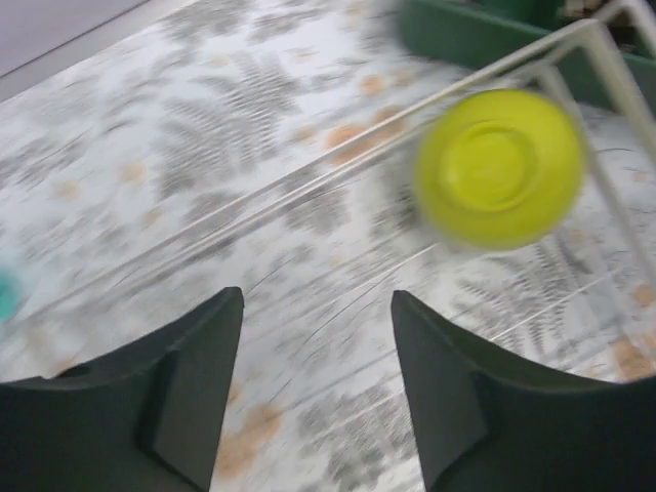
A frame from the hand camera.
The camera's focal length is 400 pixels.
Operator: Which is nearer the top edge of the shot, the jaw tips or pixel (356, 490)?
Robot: the jaw tips
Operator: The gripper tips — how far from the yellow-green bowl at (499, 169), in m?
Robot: 0.15
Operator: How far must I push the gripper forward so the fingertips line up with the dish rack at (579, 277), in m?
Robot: 0.13
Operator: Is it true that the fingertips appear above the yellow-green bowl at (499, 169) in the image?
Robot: no
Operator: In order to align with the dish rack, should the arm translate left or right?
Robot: right
